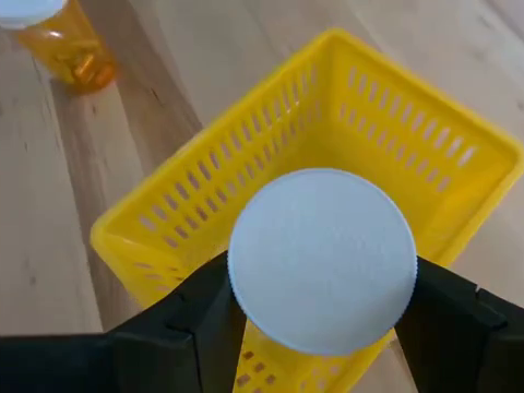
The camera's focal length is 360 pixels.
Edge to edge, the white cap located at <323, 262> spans 4.3 centimetres.
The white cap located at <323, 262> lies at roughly 8.0 centimetres from the camera.
